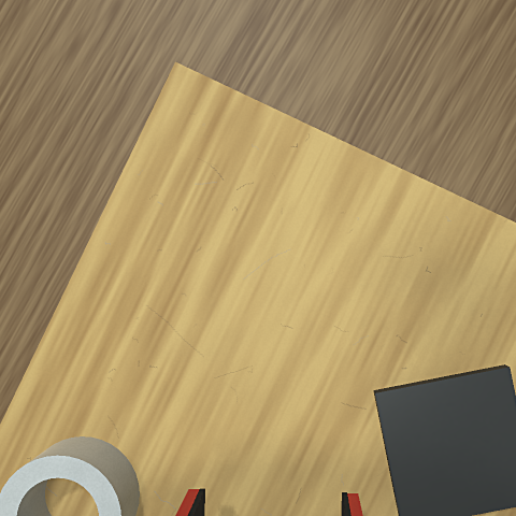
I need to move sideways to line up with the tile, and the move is 7.4 cm to the right.
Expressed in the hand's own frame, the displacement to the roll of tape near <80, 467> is 7.5 cm to the left, 0.7 cm up and 1.3 cm forward.
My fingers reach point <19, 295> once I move 11.3 cm to the left, 7.1 cm up and 3.6 cm forward.
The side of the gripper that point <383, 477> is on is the right.
